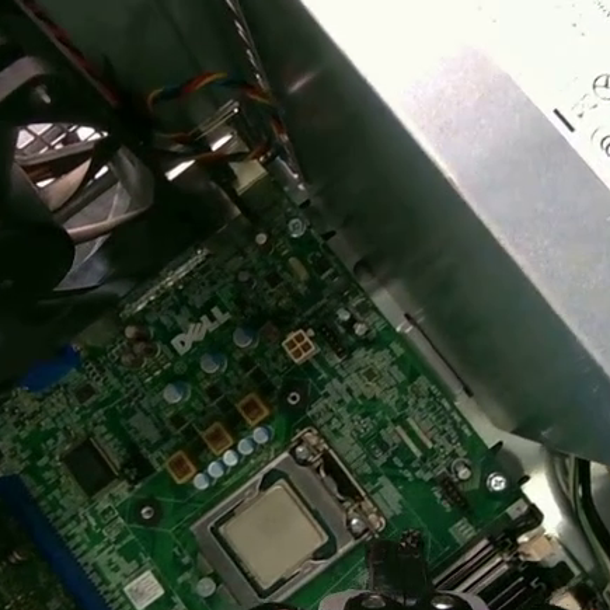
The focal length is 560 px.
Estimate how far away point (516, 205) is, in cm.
8.8
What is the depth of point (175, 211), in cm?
16.4
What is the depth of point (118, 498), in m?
0.23
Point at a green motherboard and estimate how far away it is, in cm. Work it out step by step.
Location: (244, 427)
Endpoints: (94, 582), (398, 335)
Span in the image = sqrt((398 - 94)^2 + (582 - 335)^2) = 392 px
True span: about 15.9 cm
Depth = focal length * true span / span in the image = 560 * 15.9 / 392 = 22.7 cm
